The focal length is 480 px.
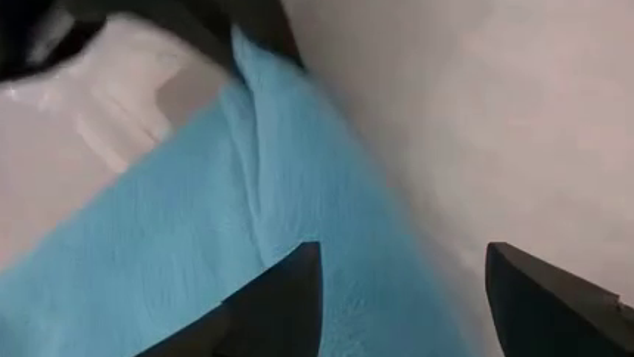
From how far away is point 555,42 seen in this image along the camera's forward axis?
0.15m

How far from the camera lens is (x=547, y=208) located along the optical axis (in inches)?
5.35

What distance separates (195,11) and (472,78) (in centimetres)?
10.6

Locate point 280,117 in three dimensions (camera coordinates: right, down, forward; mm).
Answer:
(-12, -22, 174)

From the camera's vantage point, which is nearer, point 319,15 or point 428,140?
point 428,140

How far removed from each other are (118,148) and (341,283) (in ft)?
0.53

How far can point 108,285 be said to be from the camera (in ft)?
0.79

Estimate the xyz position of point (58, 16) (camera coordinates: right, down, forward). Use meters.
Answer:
(-0.107, -0.067, 0.210)

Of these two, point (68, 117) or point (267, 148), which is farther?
point (68, 117)

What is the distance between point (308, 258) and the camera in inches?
3.59

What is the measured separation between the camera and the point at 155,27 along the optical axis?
191 millimetres

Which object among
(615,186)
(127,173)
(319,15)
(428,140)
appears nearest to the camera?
(615,186)

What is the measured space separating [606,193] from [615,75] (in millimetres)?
36

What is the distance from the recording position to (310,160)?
16.8 cm

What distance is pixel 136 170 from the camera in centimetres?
24.6

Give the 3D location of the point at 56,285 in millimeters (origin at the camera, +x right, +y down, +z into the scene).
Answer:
(-133, 55, 260)

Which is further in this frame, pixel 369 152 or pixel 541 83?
pixel 369 152

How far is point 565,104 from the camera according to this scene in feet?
0.46

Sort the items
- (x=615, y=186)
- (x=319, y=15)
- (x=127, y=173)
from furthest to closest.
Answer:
(x=127, y=173) → (x=319, y=15) → (x=615, y=186)

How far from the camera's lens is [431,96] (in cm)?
16.7

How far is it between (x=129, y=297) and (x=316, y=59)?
13.8cm

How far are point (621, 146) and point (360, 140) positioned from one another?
0.286ft
